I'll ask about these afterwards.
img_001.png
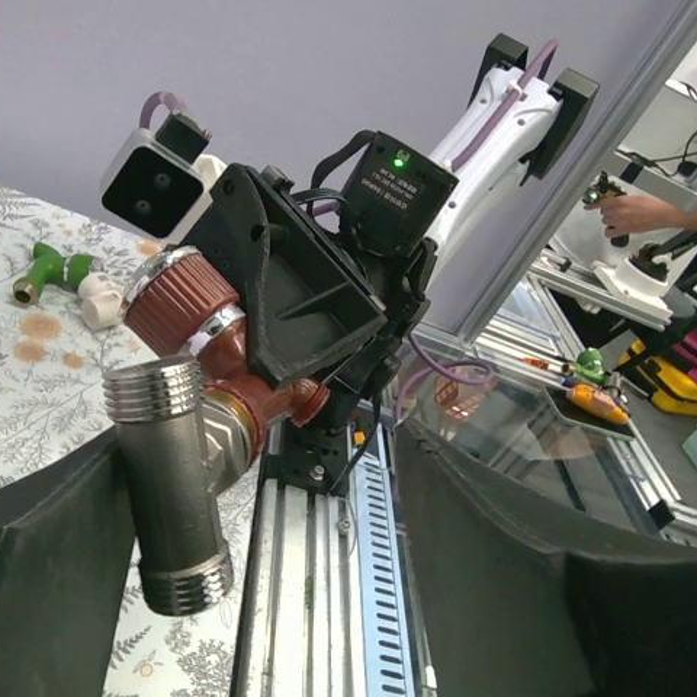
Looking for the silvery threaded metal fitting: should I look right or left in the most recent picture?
left
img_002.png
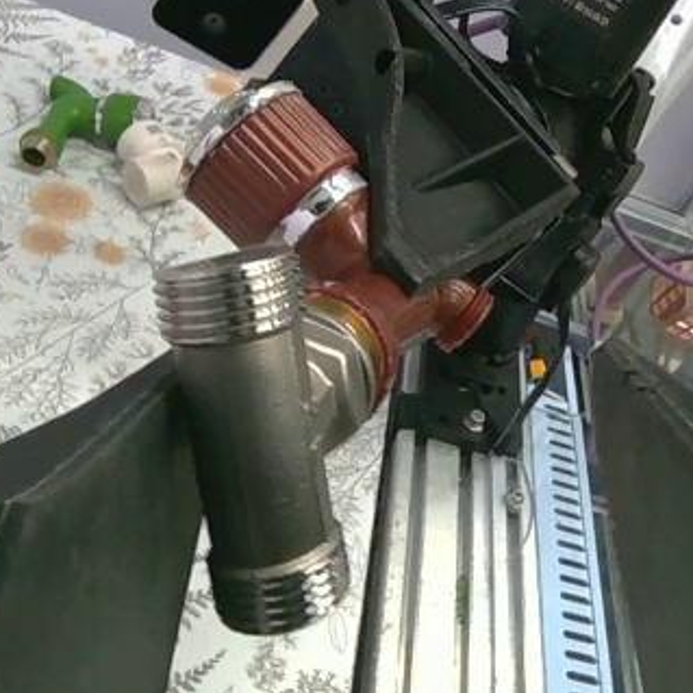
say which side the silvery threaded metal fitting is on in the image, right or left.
left
